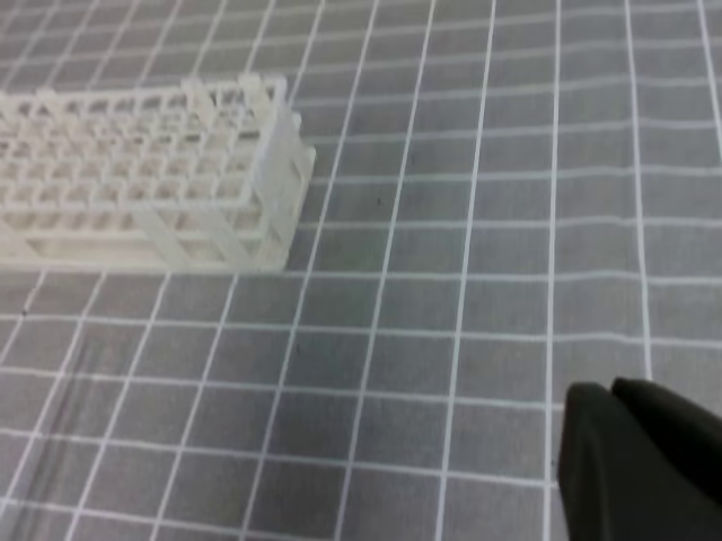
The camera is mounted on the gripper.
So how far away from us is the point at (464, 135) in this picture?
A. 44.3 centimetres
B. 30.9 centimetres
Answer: A. 44.3 centimetres
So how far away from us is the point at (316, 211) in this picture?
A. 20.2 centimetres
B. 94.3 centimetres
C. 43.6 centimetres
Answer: C. 43.6 centimetres
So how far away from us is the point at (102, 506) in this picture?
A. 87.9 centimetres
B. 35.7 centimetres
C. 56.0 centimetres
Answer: B. 35.7 centimetres
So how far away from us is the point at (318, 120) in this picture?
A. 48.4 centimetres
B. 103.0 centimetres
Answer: A. 48.4 centimetres
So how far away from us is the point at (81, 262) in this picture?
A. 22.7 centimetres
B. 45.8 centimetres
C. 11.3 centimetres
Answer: B. 45.8 centimetres
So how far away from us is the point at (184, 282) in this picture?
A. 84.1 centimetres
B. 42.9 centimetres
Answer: B. 42.9 centimetres
